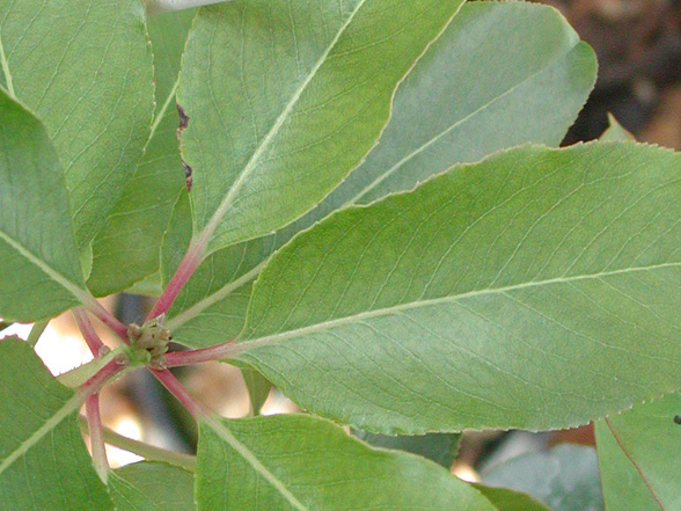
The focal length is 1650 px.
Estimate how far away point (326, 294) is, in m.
0.32
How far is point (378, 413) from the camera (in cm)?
31.4
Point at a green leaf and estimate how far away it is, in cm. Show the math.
Pixel: (429, 134)
Edges: (175, 326), (568, 27)
Size in the image = sqrt((568 - 175)**2 + (326 - 27)**2) = 494 px
Real size ~ 10.8 cm
Depth = focal length * real size / size in the image = 1650 * 10.8 / 494 = 36.1 cm
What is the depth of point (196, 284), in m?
0.35
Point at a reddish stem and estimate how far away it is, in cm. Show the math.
Pixel: (178, 280)
Edges: (151, 320), (203, 243)
Size in the image = sqrt((203 - 151)**2 + (320 - 243)**2) = 93 px
Real size ~ 1.9 cm
Depth = focal length * real size / size in the image = 1650 * 1.9 / 93 = 33.7 cm
